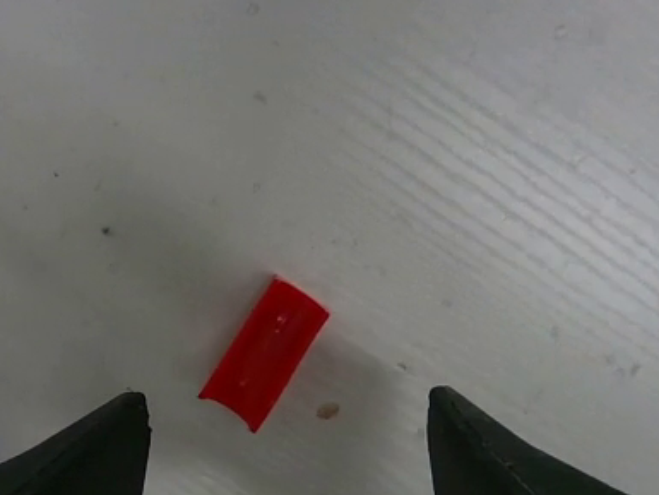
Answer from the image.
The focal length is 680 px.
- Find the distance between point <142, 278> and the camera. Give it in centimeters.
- 16.5 cm.
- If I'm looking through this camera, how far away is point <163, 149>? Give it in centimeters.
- 16.3 cm.
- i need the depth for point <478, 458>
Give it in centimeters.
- 10.1 cm.
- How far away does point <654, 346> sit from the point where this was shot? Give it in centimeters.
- 17.3 cm.
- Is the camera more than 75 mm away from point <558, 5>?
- Yep.
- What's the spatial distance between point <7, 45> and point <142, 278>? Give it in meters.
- 0.062 m.
